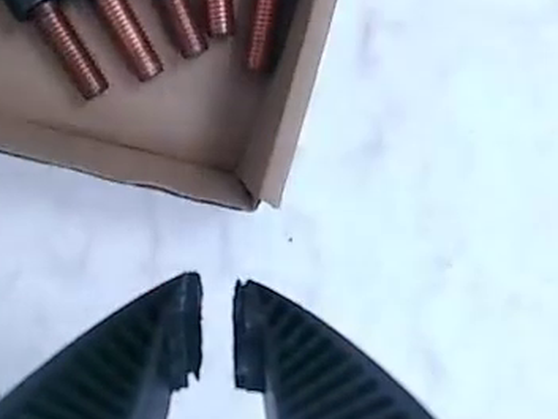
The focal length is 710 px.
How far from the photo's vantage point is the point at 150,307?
0.126 m

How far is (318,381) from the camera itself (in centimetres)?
10.6

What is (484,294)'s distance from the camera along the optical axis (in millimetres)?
230

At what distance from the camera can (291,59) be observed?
0.183 meters

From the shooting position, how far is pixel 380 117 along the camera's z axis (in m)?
0.220

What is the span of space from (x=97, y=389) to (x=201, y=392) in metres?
0.135

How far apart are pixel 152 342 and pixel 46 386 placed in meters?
0.020

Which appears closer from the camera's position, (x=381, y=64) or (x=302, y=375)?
(x=302, y=375)

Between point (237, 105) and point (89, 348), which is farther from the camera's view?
point (237, 105)

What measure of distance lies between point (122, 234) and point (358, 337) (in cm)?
8.2

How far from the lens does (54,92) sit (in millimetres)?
214

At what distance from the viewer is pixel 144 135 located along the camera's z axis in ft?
0.713

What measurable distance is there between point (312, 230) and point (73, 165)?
79mm

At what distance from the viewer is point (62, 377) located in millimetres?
104

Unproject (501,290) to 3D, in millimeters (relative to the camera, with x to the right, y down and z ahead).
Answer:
(70, 25, 230)

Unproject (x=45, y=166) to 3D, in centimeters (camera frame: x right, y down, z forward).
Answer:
(-7.3, -1.3, 22.0)

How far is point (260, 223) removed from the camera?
0.225 metres

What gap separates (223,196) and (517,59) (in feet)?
0.331

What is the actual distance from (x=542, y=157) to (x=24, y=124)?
15.9 cm

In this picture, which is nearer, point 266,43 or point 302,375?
point 302,375

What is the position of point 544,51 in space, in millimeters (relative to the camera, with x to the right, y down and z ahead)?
(80, -48, 219)
